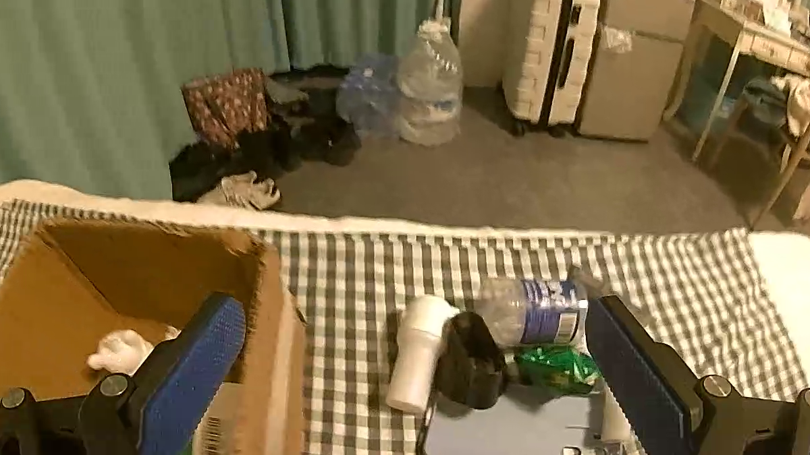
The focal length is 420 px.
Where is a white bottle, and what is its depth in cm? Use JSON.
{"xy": [431, 77], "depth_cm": 136.8}
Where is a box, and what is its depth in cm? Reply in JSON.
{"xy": [79, 278], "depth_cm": 26.8}
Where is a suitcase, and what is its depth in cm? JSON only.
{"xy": [551, 17], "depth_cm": 131.0}
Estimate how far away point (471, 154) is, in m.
1.525
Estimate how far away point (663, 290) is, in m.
0.368
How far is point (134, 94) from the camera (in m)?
0.920
